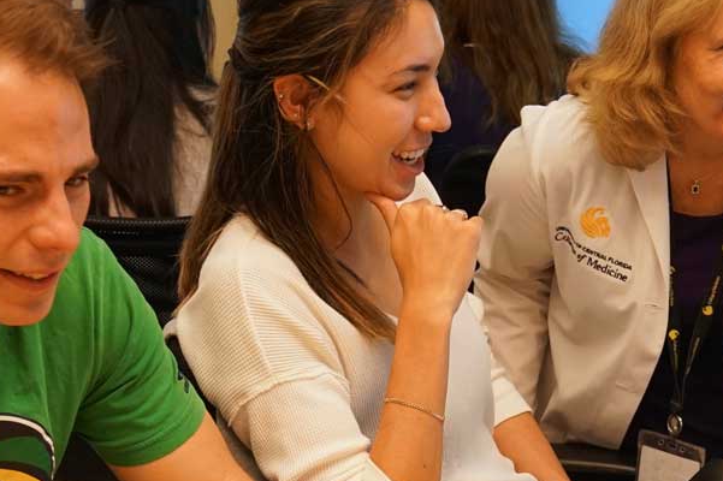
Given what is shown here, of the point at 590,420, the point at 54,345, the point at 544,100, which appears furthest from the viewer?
the point at 544,100

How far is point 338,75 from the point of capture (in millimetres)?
1853

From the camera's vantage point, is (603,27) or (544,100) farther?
(544,100)

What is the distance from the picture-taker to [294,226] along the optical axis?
1848 mm

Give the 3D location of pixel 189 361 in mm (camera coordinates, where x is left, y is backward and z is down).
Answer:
(207, -1798, 145)

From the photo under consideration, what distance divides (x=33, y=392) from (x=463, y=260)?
1.93 ft

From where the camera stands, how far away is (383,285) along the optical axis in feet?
6.43

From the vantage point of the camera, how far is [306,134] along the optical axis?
6.21 ft

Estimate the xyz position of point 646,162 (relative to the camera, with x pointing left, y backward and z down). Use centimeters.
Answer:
(-43, -226, -12)

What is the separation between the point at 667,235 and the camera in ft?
7.39

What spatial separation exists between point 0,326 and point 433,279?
560 millimetres

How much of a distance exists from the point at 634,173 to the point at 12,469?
3.70 feet

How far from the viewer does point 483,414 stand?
198cm

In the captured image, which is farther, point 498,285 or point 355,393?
point 498,285

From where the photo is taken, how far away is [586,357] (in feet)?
7.63

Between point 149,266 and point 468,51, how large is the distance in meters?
1.32

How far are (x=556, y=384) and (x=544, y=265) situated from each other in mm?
190

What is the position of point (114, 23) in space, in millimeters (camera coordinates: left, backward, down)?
(508, -3124, -446)

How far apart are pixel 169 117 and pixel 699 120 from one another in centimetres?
116

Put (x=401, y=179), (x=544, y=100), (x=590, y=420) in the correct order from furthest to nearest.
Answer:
(x=544, y=100), (x=590, y=420), (x=401, y=179)

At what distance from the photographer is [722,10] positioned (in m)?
2.17

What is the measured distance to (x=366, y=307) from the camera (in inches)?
72.6

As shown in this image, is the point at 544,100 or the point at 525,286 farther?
the point at 544,100
